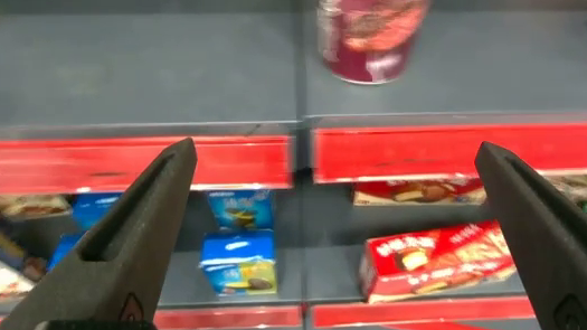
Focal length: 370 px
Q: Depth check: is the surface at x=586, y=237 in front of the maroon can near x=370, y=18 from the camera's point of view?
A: yep
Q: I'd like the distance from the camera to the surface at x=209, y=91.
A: 26.7 centimetres
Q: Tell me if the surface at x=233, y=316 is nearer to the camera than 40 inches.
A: yep
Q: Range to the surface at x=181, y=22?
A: 31.9 centimetres
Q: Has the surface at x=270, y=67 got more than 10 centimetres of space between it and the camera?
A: yep
